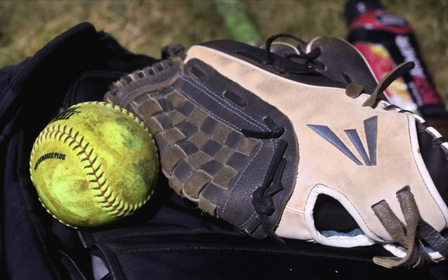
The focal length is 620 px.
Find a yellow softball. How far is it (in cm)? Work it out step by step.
Location: (94, 165)
Endpoints: (38, 193), (151, 136)
Span in the image = √((151 − 38)² + (193 − 136)²) = 127 px
Real span ≈ 9.7 cm
Depth = focal length × real span / span in the image = 620 × 9.7 / 127 = 47.4 cm
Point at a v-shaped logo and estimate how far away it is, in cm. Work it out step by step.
Location: (354, 140)
Endpoints: (306, 125), (375, 146)
Span in the image = √((375 − 306)² + (146 − 125)²) = 72 px
Real span ≈ 5.5 cm
Depth = focal length × real span / span in the image = 620 × 5.5 / 72 = 47.4 cm
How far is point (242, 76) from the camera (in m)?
0.542
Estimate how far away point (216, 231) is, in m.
0.529
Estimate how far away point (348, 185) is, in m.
0.469
